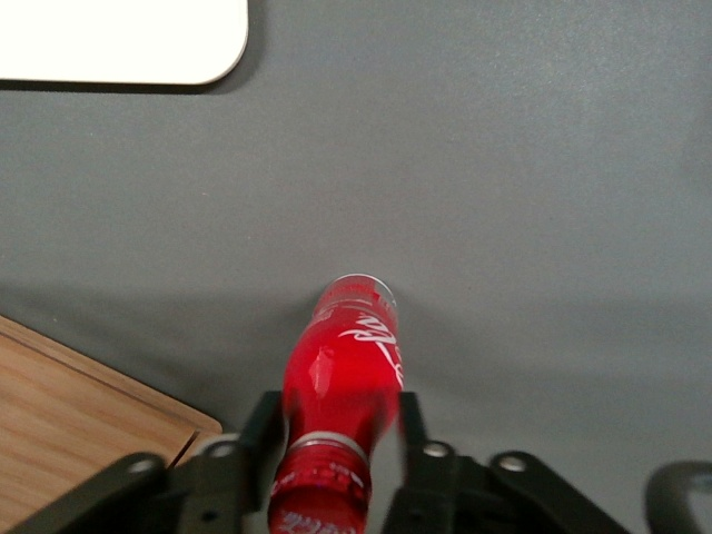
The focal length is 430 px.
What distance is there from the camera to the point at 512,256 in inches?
11.27

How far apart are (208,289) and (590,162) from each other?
0.873 ft

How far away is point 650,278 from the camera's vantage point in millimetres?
287

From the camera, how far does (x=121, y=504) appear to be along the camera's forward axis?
3.75 inches

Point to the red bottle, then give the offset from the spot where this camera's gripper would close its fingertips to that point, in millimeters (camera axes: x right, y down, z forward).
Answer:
(345,367), offset (4, -16, 5)

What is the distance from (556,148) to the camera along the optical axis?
0.271 m

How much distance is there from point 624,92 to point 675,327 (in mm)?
163

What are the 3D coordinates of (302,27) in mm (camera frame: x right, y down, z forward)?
(-36, -147, 260)

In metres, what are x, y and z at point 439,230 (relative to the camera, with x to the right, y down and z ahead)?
(0.052, -0.024, 0.284)

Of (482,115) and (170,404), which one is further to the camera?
(170,404)

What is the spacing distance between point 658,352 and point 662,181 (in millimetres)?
118

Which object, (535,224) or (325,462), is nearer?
(325,462)

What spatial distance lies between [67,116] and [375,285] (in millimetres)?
227

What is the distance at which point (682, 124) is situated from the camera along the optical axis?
266 mm

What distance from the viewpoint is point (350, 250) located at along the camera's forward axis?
288 millimetres

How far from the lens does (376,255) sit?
0.945 feet

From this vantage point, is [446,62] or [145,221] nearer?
[446,62]

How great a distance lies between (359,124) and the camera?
0.889 feet
